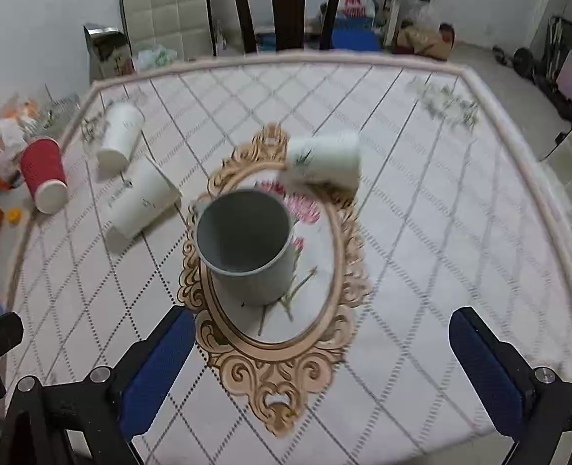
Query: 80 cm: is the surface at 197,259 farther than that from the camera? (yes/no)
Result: no
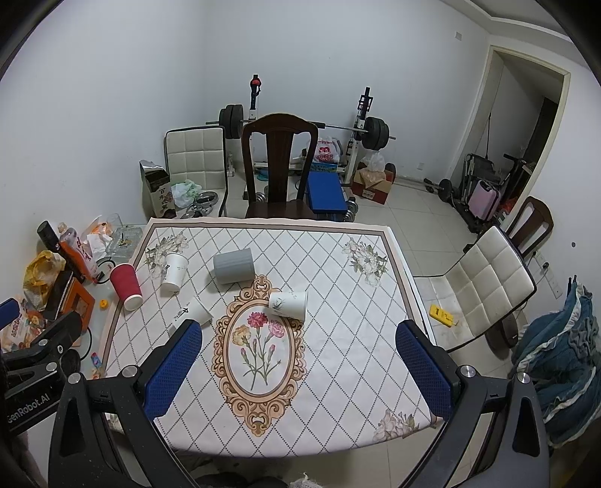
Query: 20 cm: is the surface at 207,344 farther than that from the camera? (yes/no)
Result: yes
